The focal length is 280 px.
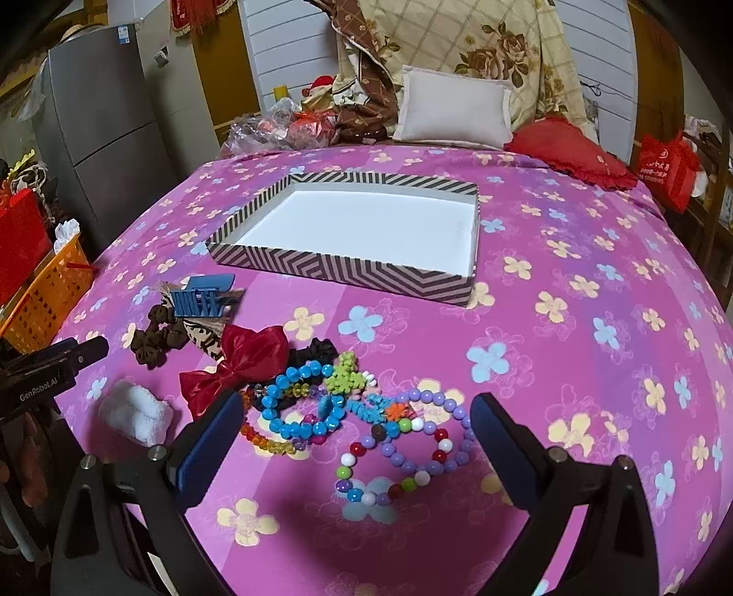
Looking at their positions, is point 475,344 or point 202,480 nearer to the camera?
point 202,480

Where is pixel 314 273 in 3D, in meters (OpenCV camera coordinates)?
(-0.041, -0.043, 0.291)

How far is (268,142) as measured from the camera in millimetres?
852

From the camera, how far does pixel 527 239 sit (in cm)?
30.9

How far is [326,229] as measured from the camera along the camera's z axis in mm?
370

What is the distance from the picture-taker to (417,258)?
0.302m

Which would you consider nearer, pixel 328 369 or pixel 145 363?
pixel 328 369

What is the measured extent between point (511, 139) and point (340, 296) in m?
0.871

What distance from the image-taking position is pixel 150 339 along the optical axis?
0.240 metres

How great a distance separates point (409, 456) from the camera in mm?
165

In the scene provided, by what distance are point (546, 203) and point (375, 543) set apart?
20.81 inches

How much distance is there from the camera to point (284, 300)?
0.937ft

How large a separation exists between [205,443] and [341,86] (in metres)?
1.171

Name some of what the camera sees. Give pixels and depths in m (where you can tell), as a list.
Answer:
- bead bracelets (403,440)
- striped box (347,271): 0.270 m
- pink bed (572,321): 0.214 m

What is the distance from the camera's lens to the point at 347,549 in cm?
12.7

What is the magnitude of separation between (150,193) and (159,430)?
146.2cm

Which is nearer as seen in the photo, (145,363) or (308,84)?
(145,363)

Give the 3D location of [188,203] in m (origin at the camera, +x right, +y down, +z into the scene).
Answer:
(-0.427, -0.285, 0.597)
